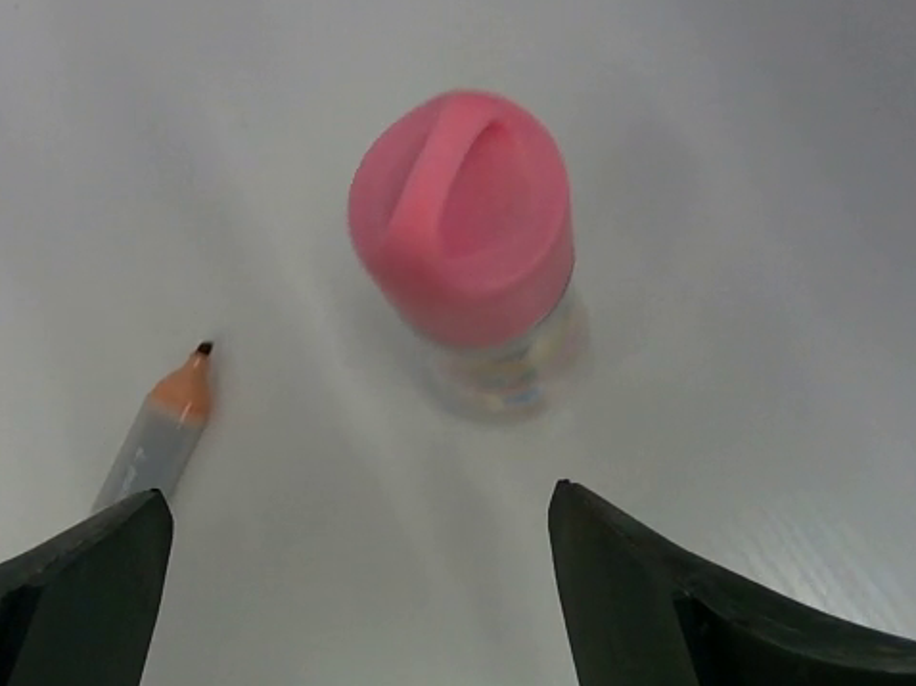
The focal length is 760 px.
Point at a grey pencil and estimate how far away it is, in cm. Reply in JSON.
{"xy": [154, 428], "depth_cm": 26.7}
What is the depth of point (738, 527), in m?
0.224
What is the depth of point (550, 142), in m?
0.135
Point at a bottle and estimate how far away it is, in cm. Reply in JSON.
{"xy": [468, 227], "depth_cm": 12.8}
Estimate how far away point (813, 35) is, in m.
0.246
